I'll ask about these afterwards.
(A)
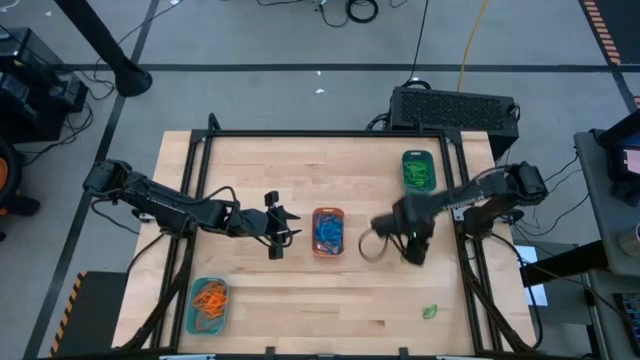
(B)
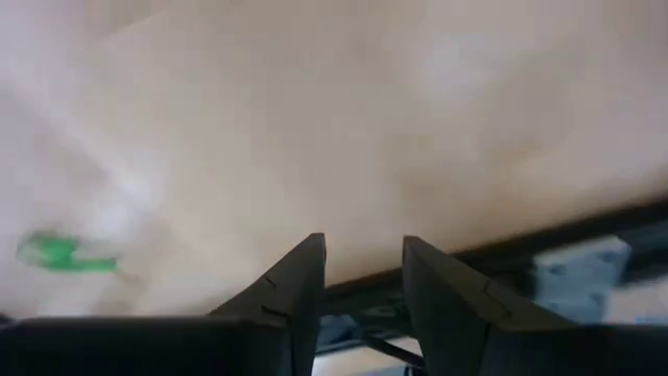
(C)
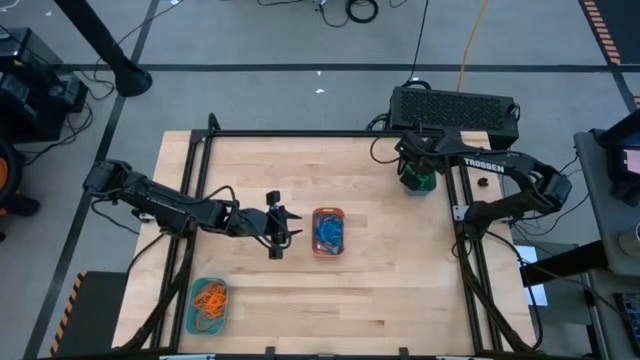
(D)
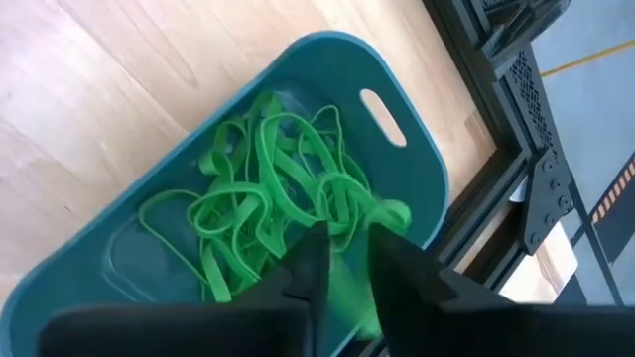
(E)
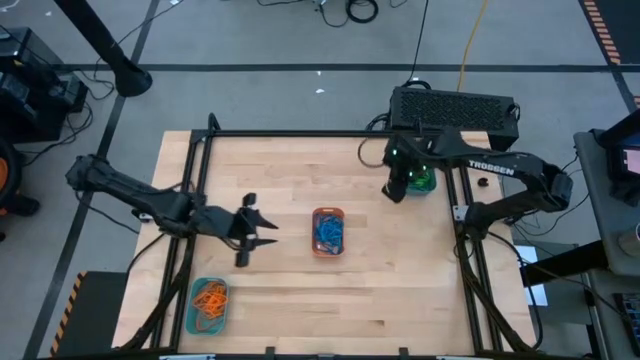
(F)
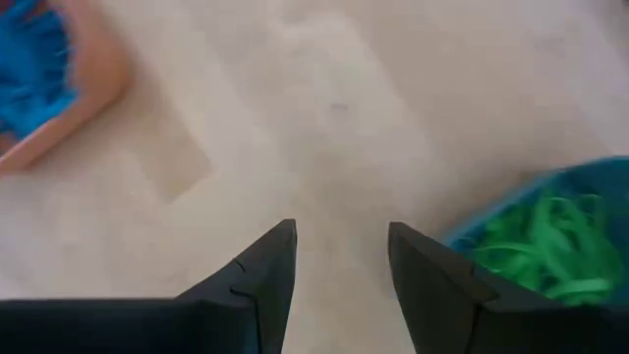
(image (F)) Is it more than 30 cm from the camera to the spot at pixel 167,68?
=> No.
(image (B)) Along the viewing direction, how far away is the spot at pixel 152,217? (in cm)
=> In camera coordinates, the spot at pixel 152,217 has a depth of 20.4 cm.
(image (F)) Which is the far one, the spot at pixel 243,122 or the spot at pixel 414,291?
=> Of the pair the spot at pixel 243,122 and the spot at pixel 414,291, the one farther out is the spot at pixel 243,122.
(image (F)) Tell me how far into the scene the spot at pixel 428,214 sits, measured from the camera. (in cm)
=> The camera is separated from the spot at pixel 428,214 by 22.9 cm.
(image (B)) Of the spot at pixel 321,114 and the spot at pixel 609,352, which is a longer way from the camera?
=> As for the spot at pixel 321,114 and the spot at pixel 609,352, the farther away is the spot at pixel 321,114.
